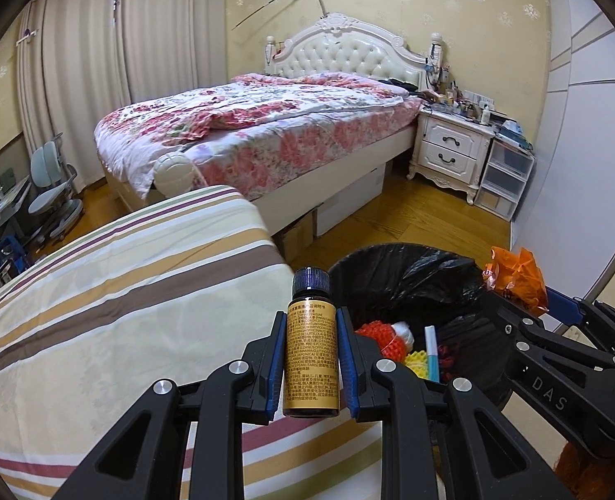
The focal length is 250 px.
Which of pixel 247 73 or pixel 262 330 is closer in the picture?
pixel 262 330

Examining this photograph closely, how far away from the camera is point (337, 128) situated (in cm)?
87.4

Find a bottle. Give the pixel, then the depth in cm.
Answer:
[311,350], 9.6 cm

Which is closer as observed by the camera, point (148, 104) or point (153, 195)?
point (153, 195)

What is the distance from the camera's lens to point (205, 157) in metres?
0.54

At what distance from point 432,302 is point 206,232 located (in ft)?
1.00

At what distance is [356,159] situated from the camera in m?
1.10

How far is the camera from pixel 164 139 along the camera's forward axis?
1.730 feet

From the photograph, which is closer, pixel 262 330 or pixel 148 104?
pixel 262 330

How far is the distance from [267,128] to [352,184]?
67.6 cm

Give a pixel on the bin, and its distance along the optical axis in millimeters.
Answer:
(390, 264), 347 millimeters

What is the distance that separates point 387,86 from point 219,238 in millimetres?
1582

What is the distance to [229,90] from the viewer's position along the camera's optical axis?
1.76 m

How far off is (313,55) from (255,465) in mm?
2732

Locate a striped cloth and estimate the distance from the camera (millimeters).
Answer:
(122,309), 181 millimeters

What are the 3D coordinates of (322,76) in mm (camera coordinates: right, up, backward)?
(111, 1328, -1604)

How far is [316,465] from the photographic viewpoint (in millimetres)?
105

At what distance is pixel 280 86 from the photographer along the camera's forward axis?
158.5cm

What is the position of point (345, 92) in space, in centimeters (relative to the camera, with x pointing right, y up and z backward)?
(20.6, 87.1, -119.4)

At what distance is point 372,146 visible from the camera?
3.788 ft
